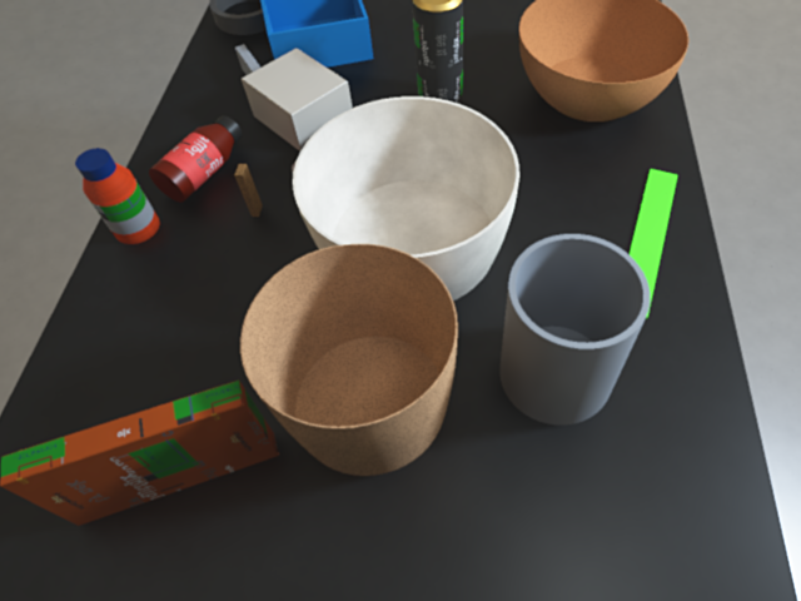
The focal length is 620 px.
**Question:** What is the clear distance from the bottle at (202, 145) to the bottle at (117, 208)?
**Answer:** 0.024 meters

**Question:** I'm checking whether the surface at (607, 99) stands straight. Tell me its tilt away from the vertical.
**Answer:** 12 degrees

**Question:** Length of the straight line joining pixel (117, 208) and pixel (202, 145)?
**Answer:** 0.112 meters

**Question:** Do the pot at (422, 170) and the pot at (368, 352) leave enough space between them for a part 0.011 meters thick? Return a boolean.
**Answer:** false

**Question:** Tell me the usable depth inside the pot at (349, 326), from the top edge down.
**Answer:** 0.119 meters

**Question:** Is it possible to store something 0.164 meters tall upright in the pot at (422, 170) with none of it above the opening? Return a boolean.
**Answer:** false

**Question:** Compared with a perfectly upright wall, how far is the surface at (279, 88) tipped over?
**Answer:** 90 degrees

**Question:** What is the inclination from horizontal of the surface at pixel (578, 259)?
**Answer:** 90 degrees

